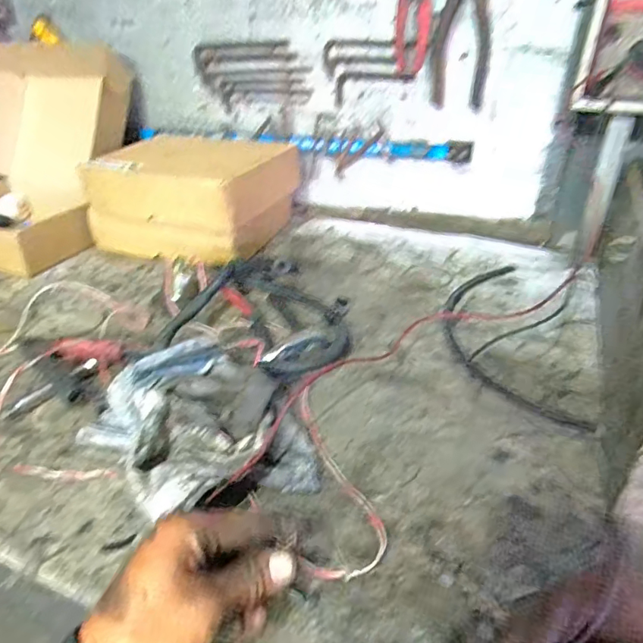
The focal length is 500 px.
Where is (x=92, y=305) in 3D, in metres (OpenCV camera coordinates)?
(-0.317, -0.022, 0.686)

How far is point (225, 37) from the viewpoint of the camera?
79.3 centimetres

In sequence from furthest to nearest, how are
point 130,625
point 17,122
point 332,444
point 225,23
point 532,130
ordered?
point 17,122, point 225,23, point 532,130, point 332,444, point 130,625

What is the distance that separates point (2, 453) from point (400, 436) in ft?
1.26

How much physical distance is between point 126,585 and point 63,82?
1030 millimetres

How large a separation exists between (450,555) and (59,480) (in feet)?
1.12

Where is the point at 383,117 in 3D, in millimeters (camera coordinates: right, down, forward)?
(95, -313, 762)

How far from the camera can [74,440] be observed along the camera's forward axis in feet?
1.56

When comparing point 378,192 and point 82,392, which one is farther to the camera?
point 378,192

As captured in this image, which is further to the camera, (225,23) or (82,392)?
(225,23)

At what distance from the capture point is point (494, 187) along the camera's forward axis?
77.5cm

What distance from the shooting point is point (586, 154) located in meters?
0.72

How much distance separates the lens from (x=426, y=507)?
1.339 ft

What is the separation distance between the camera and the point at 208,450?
1.363ft

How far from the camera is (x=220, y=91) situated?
0.85m

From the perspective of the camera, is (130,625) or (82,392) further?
(82,392)

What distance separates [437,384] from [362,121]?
1.496ft

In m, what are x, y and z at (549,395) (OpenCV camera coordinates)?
(0.235, 0.076, 0.511)

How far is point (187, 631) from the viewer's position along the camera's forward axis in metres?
0.26

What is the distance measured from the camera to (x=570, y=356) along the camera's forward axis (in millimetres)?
558

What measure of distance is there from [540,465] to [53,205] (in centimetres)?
104.4

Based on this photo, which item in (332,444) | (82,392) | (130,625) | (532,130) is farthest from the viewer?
(532,130)

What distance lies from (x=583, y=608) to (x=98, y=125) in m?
0.90
